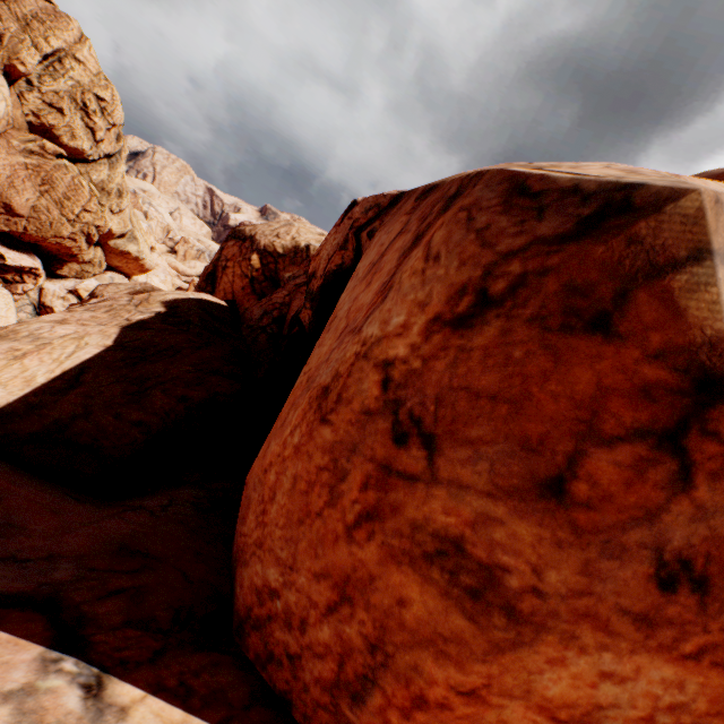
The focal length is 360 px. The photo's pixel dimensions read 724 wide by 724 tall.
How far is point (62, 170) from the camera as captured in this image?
38.0 meters

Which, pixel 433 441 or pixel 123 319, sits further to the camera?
pixel 123 319

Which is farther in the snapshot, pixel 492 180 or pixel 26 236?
pixel 26 236

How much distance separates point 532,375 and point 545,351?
209mm

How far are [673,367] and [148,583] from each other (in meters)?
7.46

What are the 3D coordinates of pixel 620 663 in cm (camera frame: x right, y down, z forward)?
(212, 248, 297)

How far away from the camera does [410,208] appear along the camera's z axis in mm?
7031

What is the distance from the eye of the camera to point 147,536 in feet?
23.3

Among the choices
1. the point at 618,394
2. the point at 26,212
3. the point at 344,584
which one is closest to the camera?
the point at 618,394

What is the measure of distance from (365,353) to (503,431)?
72.8 inches

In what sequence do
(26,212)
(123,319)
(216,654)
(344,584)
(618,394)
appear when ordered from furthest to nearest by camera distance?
(26,212), (123,319), (216,654), (344,584), (618,394)

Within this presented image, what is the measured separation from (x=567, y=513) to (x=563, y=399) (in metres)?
0.88

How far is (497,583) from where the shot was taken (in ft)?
10.0

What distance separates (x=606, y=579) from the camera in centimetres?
281

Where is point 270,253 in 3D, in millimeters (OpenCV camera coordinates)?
(-5251, -6230, 20875)

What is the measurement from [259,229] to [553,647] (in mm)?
23767

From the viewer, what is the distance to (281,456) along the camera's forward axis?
5.34 m

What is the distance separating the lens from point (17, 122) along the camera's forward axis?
36250 mm

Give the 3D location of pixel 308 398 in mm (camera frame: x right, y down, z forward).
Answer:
(-777, 532, 5234)

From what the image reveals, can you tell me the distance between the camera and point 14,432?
9453 millimetres

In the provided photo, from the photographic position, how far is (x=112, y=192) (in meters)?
44.0

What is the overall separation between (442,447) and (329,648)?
284cm

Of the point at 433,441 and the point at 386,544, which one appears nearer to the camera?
the point at 433,441
